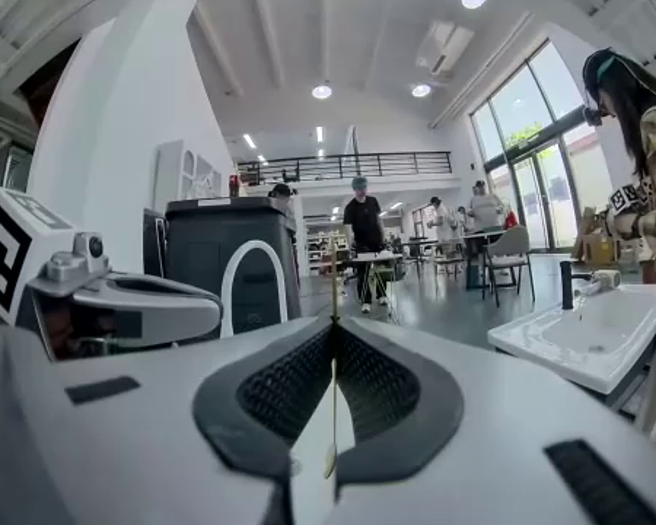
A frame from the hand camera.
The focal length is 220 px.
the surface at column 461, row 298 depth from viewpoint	2.45 meters.
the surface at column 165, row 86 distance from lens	1.45 meters.
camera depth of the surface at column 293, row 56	3.80 meters.
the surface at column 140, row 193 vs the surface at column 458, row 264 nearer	The surface at column 140, row 193.
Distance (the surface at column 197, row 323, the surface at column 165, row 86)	2.65 meters.
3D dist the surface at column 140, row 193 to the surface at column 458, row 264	4.42 meters.
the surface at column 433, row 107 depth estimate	4.97 meters.
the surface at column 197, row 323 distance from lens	0.15 meters.
